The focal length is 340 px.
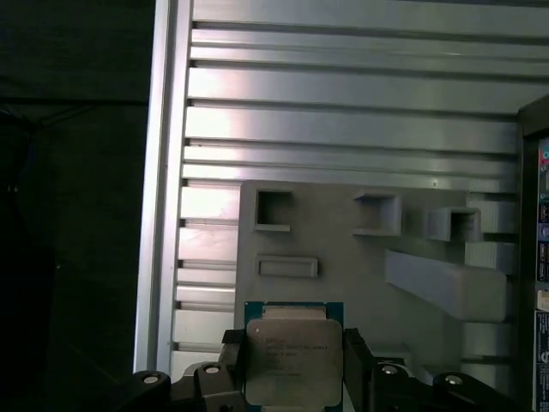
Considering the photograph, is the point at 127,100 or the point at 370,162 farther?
the point at 127,100

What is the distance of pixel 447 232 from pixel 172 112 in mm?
277

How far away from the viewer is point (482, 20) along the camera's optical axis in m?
0.340

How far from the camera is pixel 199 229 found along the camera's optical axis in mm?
333

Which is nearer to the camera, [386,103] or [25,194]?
[386,103]

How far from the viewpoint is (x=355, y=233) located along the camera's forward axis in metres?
0.314

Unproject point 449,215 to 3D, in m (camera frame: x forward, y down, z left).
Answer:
(0.286, 0.005, -0.150)

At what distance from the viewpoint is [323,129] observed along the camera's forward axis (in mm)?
337

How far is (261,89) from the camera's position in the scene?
1.110 feet

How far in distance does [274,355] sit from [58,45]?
4.851 feet

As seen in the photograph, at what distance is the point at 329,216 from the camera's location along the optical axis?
32.6 centimetres

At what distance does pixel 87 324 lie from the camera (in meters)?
1.165

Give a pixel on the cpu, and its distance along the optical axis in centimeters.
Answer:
(293, 350), 14.9 centimeters

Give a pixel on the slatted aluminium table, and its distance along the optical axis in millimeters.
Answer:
(344, 112), 338 millimeters

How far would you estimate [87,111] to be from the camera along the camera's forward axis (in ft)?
3.854

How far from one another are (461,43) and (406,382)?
13.95 inches

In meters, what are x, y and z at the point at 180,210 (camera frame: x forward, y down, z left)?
(0.336, 0.001, 0.091)

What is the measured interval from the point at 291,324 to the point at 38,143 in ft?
4.516

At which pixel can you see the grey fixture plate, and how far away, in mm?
[344, 257], 324 mm
